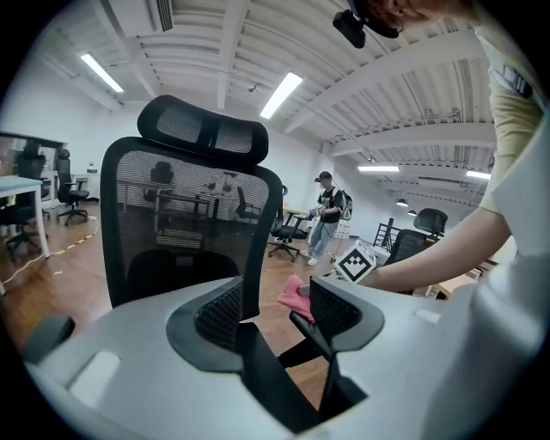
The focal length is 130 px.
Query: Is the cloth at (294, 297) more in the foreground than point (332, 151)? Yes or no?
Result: yes
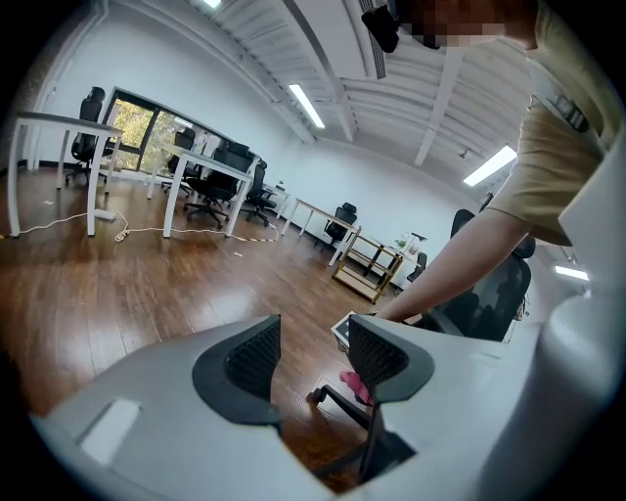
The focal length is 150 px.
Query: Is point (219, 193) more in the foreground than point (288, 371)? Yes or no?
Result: no
